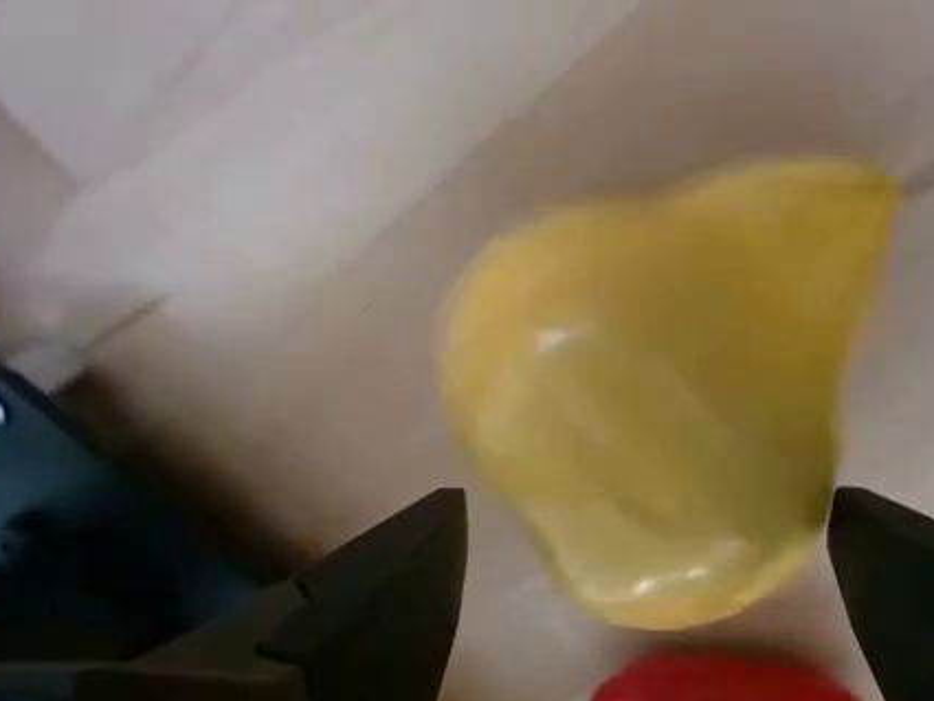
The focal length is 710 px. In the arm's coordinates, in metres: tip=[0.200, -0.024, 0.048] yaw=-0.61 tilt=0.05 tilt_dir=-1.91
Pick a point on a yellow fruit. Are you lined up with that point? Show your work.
Yellow fruit: pixel (662, 379)
Where the gripper would land: (640, 524)
Error right in the picture ~ 0.003 m
Error up in the picture ~ 0.024 m
Picture right, in the arm's axes = (cos(yaw), sin(yaw)) = (cos(-0.61), sin(-0.61)) = (0.820, -0.573)
Picture up, in the arm's axes = (-sin(yaw), cos(yaw)) = (0.573, 0.820)
Move = error right * picture right + error up * picture up = 0.003 * (0.820, -0.573) + 0.024 * (0.573, 0.820) = (0.016, 0.018) m
New position = tip + move = (0.200, -0.024) + (0.016, 0.018) = (0.216, -0.006) m
Distance to move = sqrt(0.016**2 + 0.018**2) = 0.024 m
Lined up (within 0.02 m)? 0.024 >= 0.02, so no
